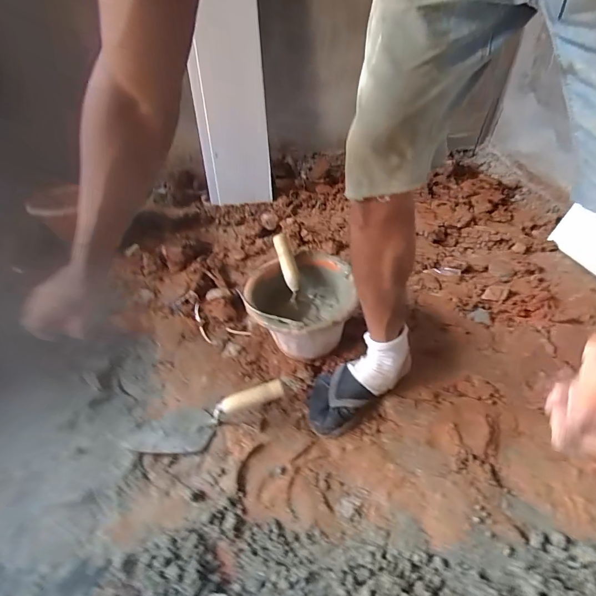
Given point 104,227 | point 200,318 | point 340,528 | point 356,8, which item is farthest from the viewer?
point 356,8

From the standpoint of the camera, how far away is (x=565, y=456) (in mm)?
663

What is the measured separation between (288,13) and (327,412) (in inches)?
47.51

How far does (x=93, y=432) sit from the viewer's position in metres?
0.67

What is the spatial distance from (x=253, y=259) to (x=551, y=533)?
36.34 inches

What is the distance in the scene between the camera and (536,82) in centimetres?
141.3

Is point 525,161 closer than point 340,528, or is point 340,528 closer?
point 340,528

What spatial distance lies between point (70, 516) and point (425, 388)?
26.64 inches

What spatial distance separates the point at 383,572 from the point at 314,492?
151 mm

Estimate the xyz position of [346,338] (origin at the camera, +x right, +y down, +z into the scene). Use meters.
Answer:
(0.114, 0.097, 0.855)

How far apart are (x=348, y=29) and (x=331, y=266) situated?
1.01 m

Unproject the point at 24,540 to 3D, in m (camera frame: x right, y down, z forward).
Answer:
(-0.396, 0.351, 0.519)

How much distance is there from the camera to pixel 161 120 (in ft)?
1.27

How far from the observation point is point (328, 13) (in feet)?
4.11

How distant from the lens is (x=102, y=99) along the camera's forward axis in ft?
1.26

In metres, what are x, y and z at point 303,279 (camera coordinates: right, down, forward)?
(0.014, -0.045, 0.892)

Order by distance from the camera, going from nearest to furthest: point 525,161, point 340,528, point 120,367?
point 340,528 → point 120,367 → point 525,161

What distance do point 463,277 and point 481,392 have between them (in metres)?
0.41

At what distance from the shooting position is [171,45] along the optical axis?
325 millimetres

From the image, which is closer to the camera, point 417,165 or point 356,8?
point 417,165

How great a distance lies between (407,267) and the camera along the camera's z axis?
586mm

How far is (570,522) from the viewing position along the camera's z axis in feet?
1.90

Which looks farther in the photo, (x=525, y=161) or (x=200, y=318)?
(x=525, y=161)
